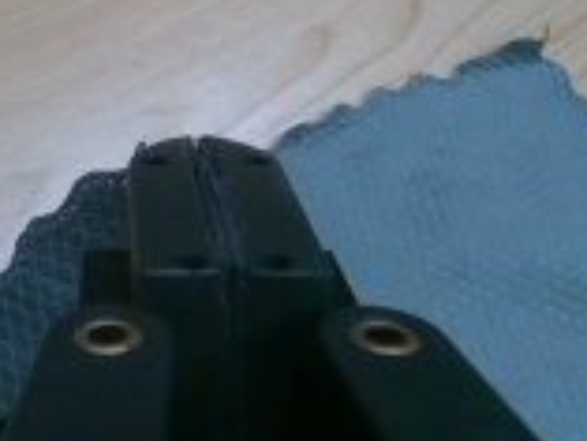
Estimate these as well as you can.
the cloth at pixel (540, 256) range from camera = 195 millimeters
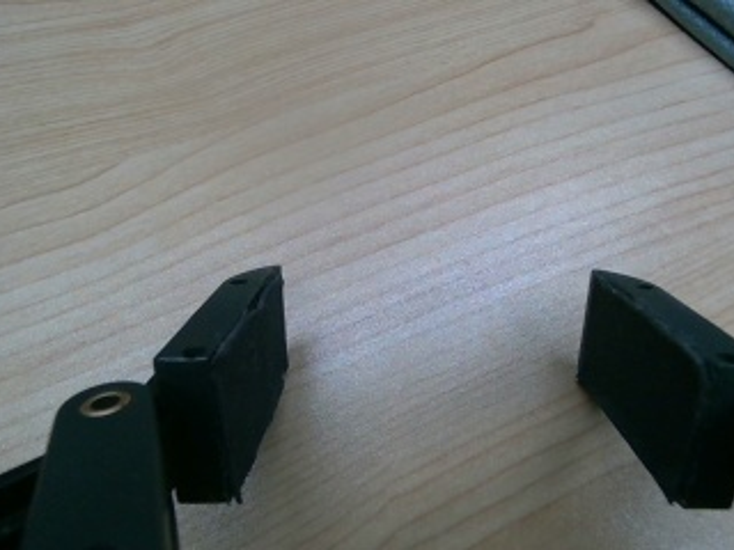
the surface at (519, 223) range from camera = 124 millimeters
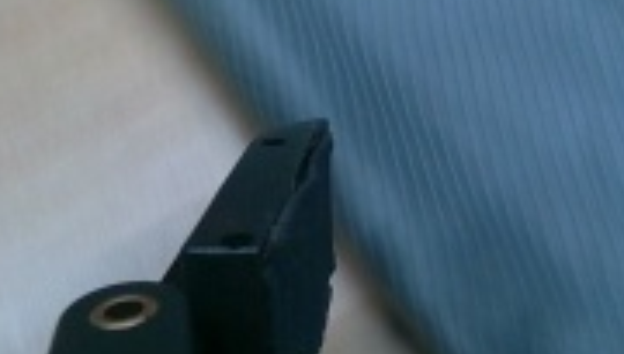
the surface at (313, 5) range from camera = 156 millimeters
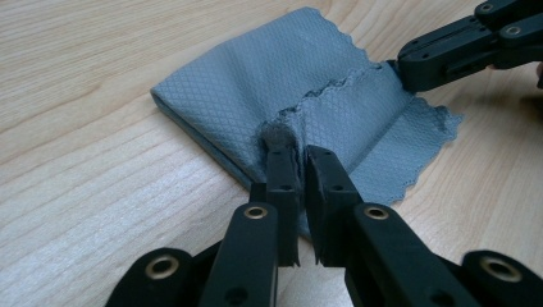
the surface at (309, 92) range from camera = 112 millimeters
